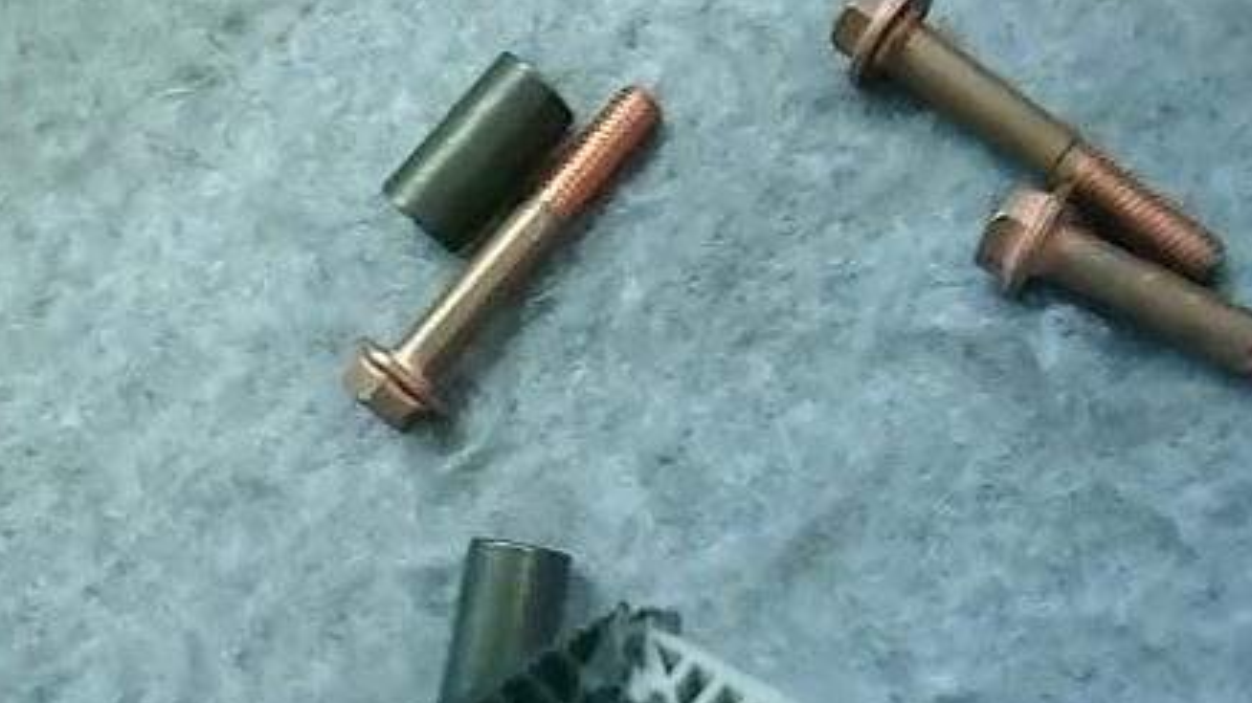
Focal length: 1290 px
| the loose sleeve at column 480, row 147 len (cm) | 3 |
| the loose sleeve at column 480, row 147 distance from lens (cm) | 23 |
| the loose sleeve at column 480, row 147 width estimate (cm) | 2 |
